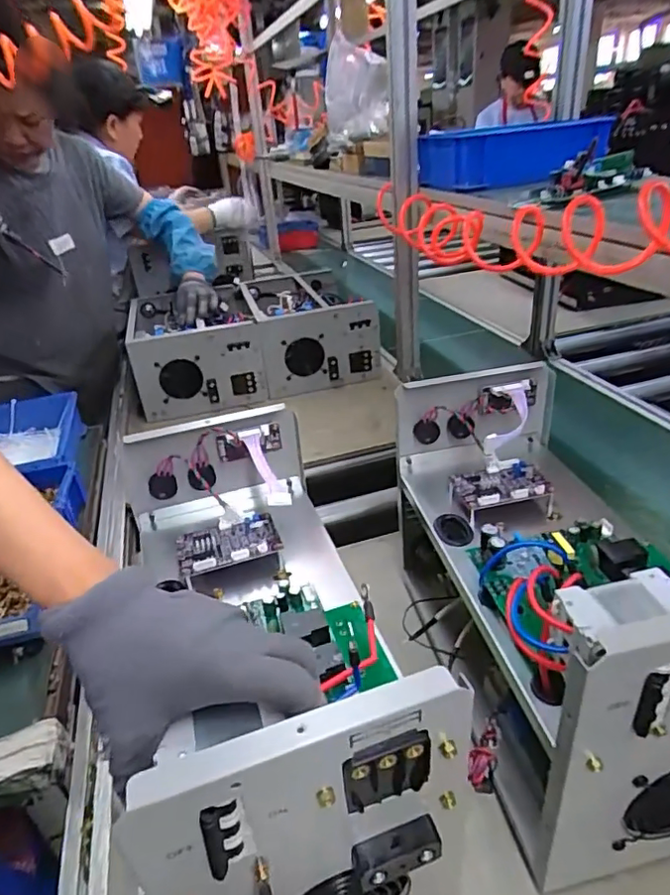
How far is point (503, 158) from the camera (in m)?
0.954
